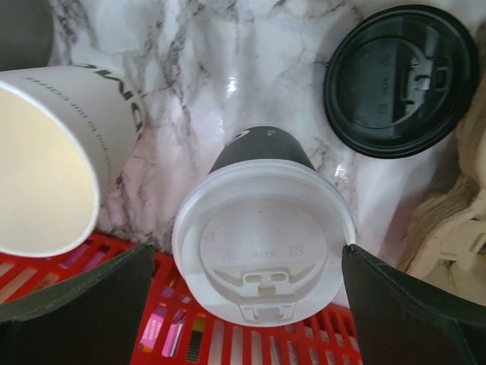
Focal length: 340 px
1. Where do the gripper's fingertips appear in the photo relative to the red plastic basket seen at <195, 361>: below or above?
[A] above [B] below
A
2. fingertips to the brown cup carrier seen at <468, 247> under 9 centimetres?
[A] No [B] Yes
A
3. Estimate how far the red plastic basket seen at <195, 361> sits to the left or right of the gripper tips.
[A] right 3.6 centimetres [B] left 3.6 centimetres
B
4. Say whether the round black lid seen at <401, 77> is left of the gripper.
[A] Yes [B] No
B
